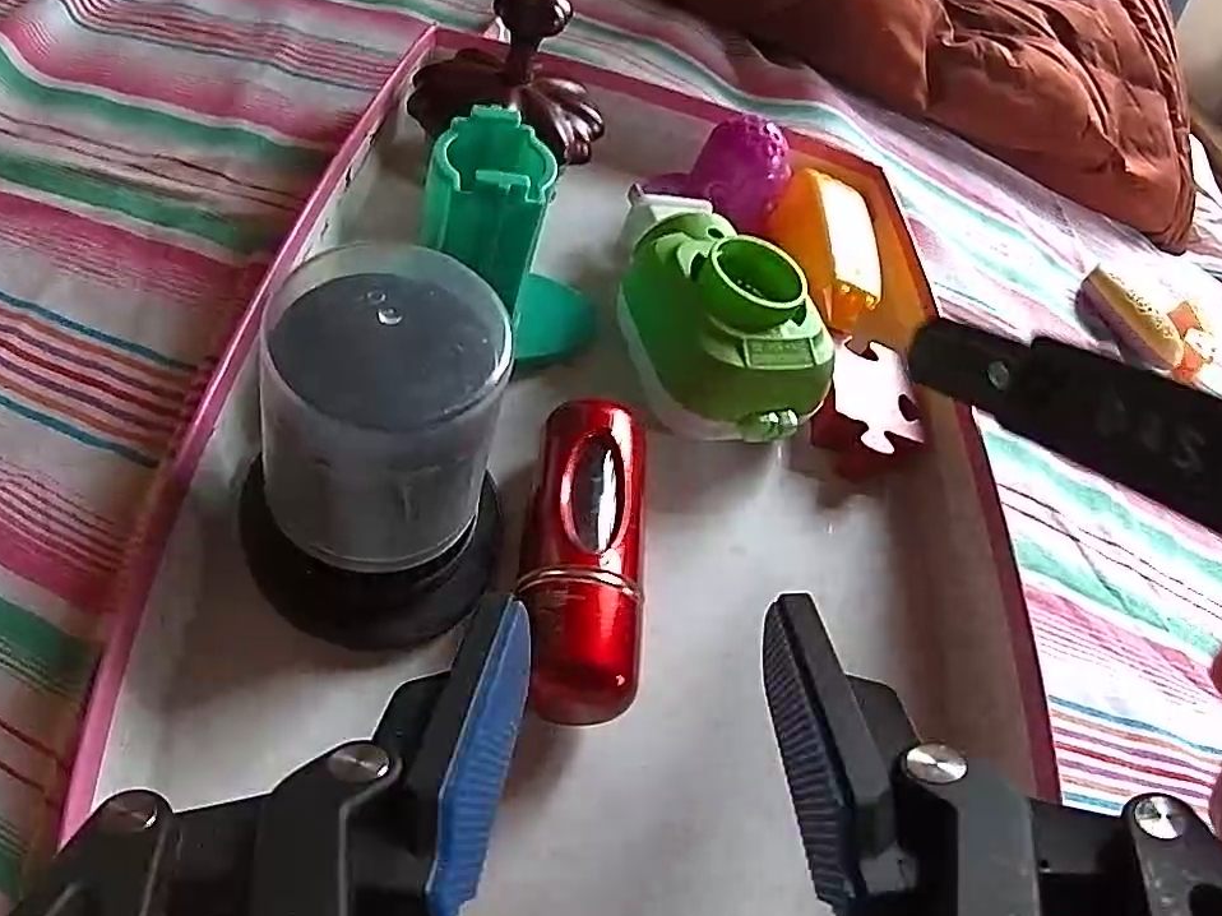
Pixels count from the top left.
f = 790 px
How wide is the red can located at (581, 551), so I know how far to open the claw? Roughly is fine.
23 mm
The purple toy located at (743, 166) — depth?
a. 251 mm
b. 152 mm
a
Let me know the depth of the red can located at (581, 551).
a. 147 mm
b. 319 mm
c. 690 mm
a
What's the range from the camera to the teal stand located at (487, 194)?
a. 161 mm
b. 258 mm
a
